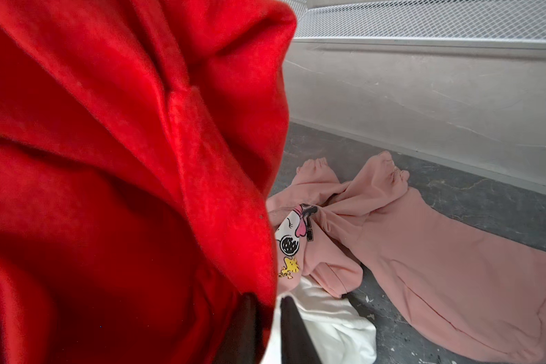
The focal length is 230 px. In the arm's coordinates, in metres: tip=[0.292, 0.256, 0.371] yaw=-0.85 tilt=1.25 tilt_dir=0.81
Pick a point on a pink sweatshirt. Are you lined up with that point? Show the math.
Pink sweatshirt: at (450, 271)
Where the gripper would land if lowered vertically: (264, 305)
Gap right in the picture ≈ 0.229 m
Gap up in the picture ≈ 0.124 m
Picture right, in the arm's axes = (cos(yaw), sin(yaw)) = (cos(-0.85), sin(-0.85)) = (0.660, -0.751)
Picture up, in the arm's axes = (-sin(yaw), cos(yaw)) = (0.751, 0.660)
Move = gap right * picture right + gap up * picture up = 0.229 * (0.660, -0.751) + 0.124 * (0.751, 0.660) = (0.244, -0.090) m
Target = tip + move = (0.292, 0.256) + (0.244, -0.090) = (0.536, 0.166) m
Length of the move = sqrt(0.244^2 + (-0.090)^2) = 0.260 m
Lined up (within 0.02 m)? 0.260 >= 0.02, so no
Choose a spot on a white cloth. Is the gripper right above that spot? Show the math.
White cloth: at (336, 328)
Where the gripper would land if lowered vertically: (264, 305)
Gap right in the picture ≈ 0.031 m
Gap up in the picture ≈ 0.053 m, ignoring height (the point only appears below the landing spot because of the viewpoint)
Picture right, in the arm's axes = (cos(yaw), sin(yaw)) = (cos(-0.85), sin(-0.85)) = (0.660, -0.751)
Picture up, in the arm's axes = (-sin(yaw), cos(yaw)) = (0.751, 0.660)
Move = gap right * picture right + gap up * picture up = 0.031 * (0.660, -0.751) + 0.053 * (0.751, 0.660) = (0.060, 0.012) m
Target = tip + move = (0.292, 0.256) + (0.060, 0.012) = (0.352, 0.268) m
Length of the move = sqrt(0.060^2 + 0.012^2) = 0.061 m
Lined up (within 0.02 m)? 0.061 >= 0.02, so no
